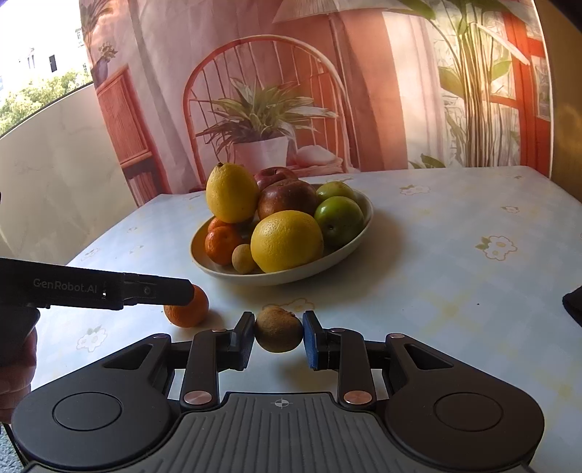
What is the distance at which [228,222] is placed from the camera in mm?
275

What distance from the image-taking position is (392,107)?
1.514 ft

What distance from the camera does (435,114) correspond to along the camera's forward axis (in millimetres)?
433

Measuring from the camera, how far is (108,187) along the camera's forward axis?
906 mm

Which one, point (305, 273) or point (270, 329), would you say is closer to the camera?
point (270, 329)

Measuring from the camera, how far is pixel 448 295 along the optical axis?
0.171 metres

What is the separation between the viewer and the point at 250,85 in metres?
0.514

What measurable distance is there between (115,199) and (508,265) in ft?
3.845

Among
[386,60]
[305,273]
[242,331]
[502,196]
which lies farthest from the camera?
[386,60]

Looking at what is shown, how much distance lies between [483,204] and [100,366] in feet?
1.218

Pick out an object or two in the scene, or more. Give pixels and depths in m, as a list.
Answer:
- brown fruit (277,334): 0.123 m

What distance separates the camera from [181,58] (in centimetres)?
50.4

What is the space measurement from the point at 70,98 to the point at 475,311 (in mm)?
1255

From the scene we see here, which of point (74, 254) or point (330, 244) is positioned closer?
point (330, 244)

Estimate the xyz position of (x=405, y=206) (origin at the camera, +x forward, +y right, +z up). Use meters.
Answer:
(0.300, 0.153, 0.057)

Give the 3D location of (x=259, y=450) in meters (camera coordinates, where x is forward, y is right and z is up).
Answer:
(0.042, -0.004, -0.037)

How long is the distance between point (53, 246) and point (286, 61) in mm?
1050

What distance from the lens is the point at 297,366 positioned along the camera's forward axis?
15.9 cm
